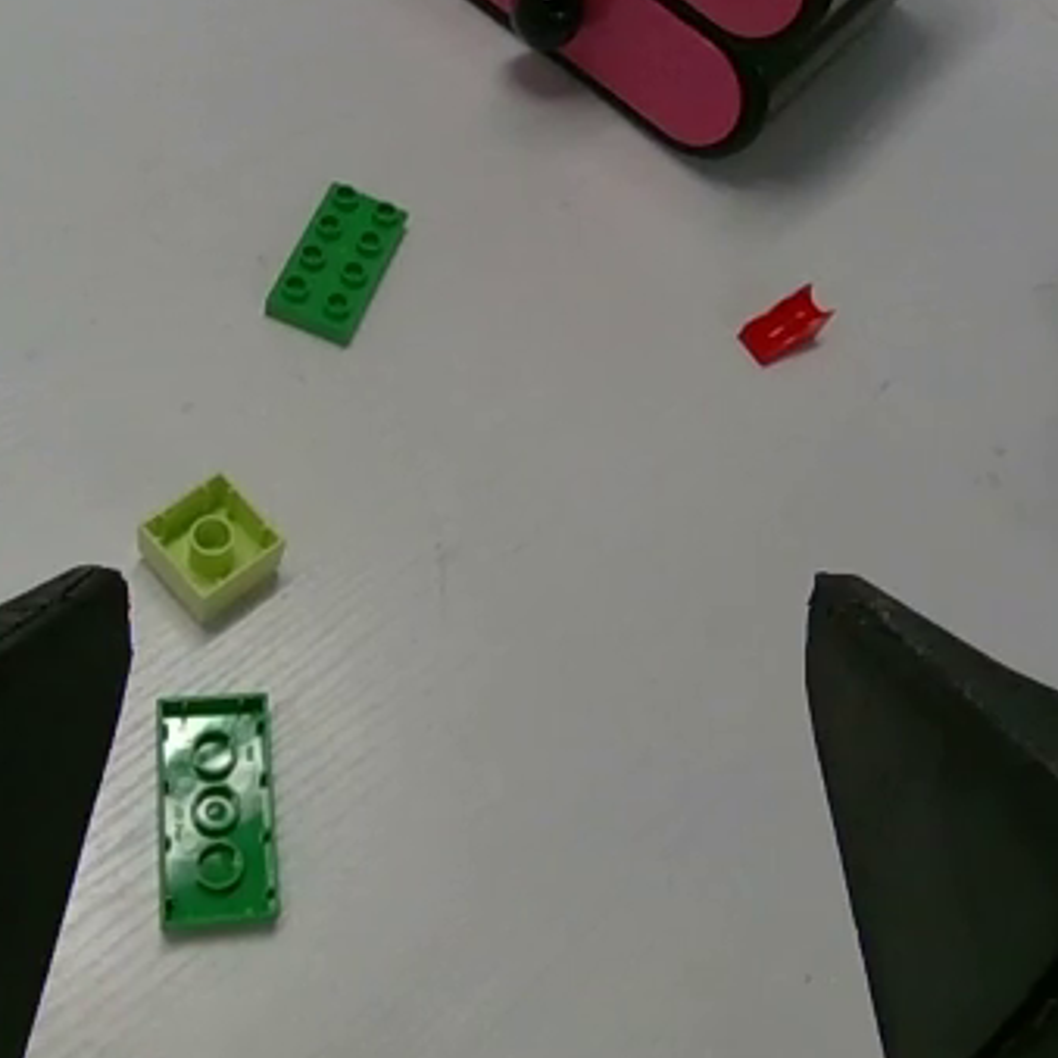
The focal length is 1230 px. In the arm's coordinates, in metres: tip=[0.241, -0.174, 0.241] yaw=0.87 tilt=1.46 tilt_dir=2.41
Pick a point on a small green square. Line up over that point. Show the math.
Small green square: at (210, 550)
Going straight down, the gripper lands at: (282, 960)
Offset right in the image ≈ -0.035 m
Offset up in the image ≈ 0.110 m
Image right, in the arm's axes = (cos(yaw), sin(yaw)) = (cos(0.87), sin(0.87)) = (0.645, 0.764)
Image up, in the arm's axes = (-sin(yaw), cos(yaw)) = (-0.764, 0.645)
Move = offset right × image right + offset up × image up = -0.035 × (0.645, 0.764) + 0.110 × (-0.764, 0.645) = (-0.107, 0.044) m
Target = tip + move = (0.241, -0.174) + (-0.107, 0.044) = (0.134, -0.130) m
Distance to move = √((-0.107)² + 0.044²) = 0.116 m
Lined up already (within 0.02 m)? 0.116 ≥ 0.02, so no
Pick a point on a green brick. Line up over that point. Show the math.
Green brick: at (344, 254)
Going straight down, the gripper lands at: (282, 960)
Offset right in the image ≈ -0.004 m
Offset up in the image ≈ 0.243 m
Image right, in the arm's axes = (cos(yaw), sin(yaw)) = (cos(0.87), sin(0.87)) = (0.645, 0.764)
Image up, in the arm's axes = (-sin(yaw), cos(yaw)) = (-0.764, 0.645)
Move = offset right × image right + offset up × image up = -0.004 × (0.645, 0.764) + 0.243 × (-0.764, 0.645) = (-0.188, 0.154) m
Target = tip + move = (0.241, -0.174) + (-0.188, 0.154) = (0.053, -0.020) m
Distance to move = √((-0.188)² + 0.154²) = 0.243 m
Lined up already (within 0.02 m)? 0.243 ≥ 0.02, so no
